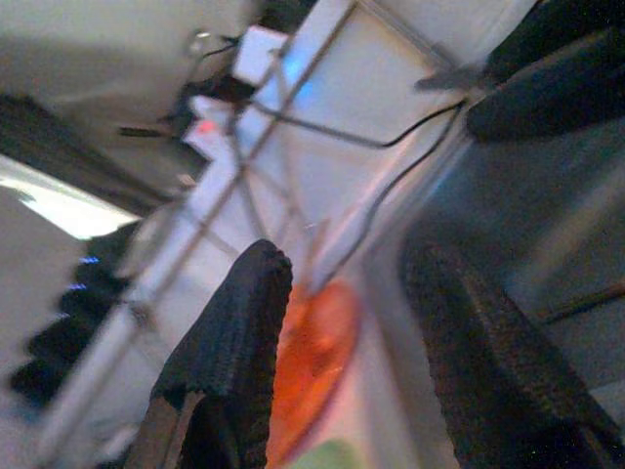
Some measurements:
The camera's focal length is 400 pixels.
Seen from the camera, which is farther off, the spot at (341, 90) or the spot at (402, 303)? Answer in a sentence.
Comparing the spot at (402, 303) and the spot at (341, 90), the more distant object is the spot at (341, 90).

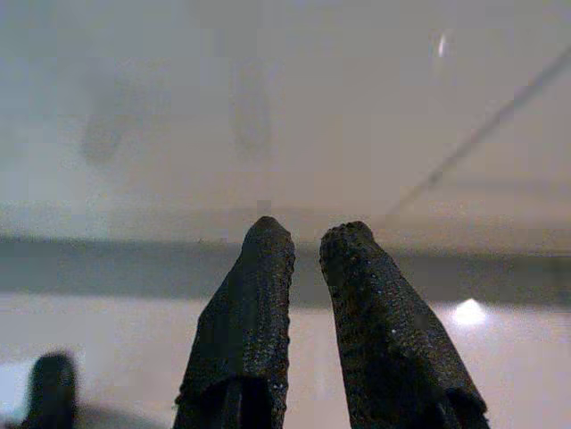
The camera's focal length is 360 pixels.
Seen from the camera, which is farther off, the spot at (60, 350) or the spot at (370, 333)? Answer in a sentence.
Comparing the spot at (370, 333) and the spot at (60, 350), the more distant object is the spot at (60, 350).

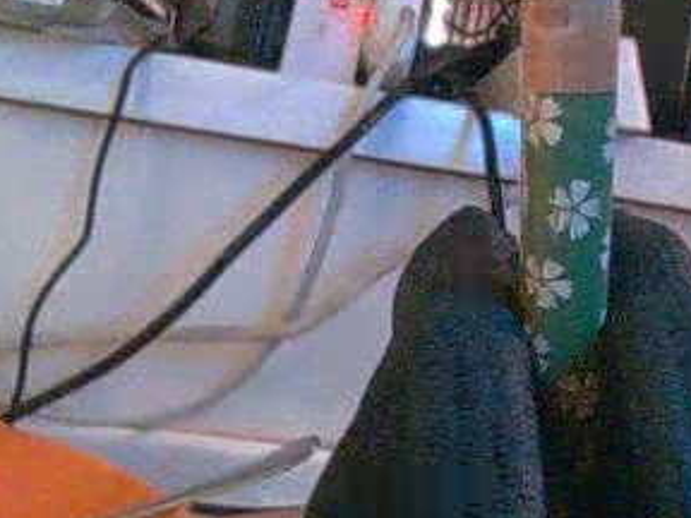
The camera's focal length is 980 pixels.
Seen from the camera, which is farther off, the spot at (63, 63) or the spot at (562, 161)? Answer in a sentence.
Comparing the spot at (562, 161) and the spot at (63, 63), the more distant object is the spot at (63, 63).

